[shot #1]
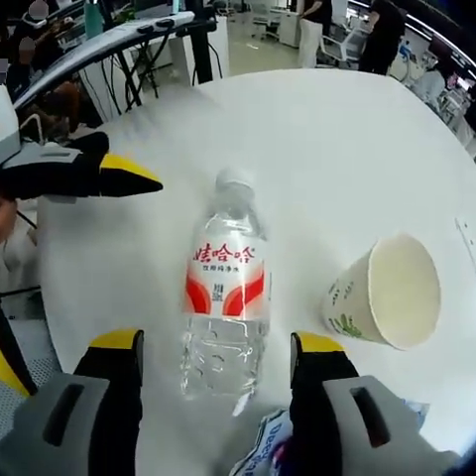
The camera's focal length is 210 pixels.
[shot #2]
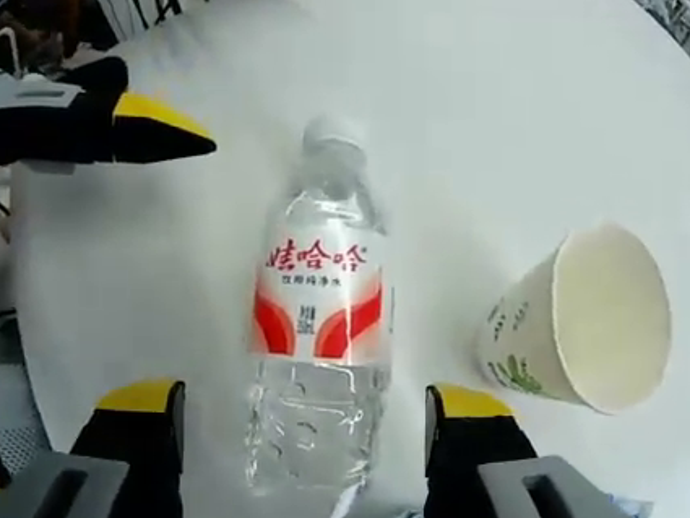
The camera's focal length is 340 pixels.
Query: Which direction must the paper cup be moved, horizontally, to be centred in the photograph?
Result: left
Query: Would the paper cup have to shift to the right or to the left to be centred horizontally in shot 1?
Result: left
